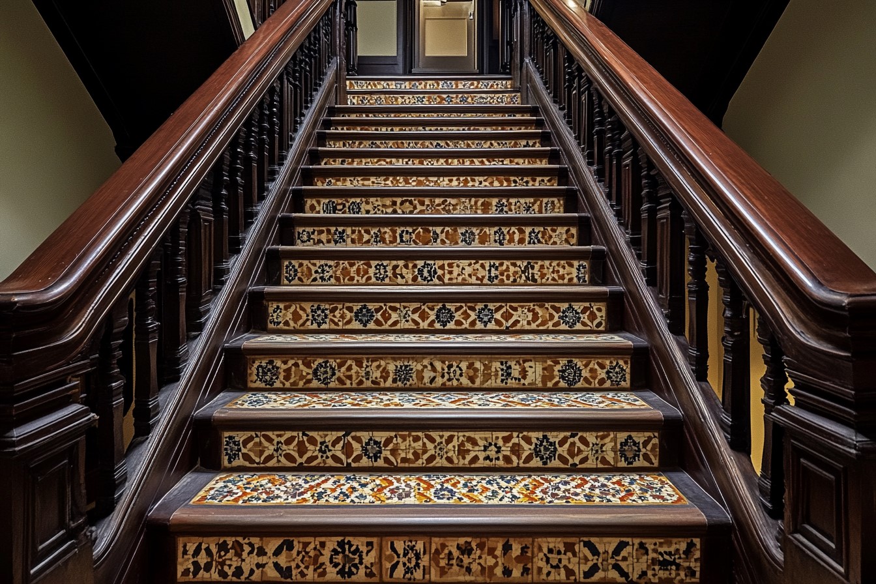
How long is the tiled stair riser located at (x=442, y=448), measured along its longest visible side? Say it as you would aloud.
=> One hundred thirty-five centimetres.
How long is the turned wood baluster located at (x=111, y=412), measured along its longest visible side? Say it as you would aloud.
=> Fifty-six centimetres.
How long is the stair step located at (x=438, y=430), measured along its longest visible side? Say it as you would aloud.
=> One hundred forty-nine centimetres.
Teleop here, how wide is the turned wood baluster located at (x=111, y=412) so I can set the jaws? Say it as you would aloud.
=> Seven centimetres.
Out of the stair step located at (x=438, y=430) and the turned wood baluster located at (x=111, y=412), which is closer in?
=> The turned wood baluster.
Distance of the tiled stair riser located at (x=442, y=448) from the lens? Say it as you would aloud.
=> Two hundred sixteen centimetres.
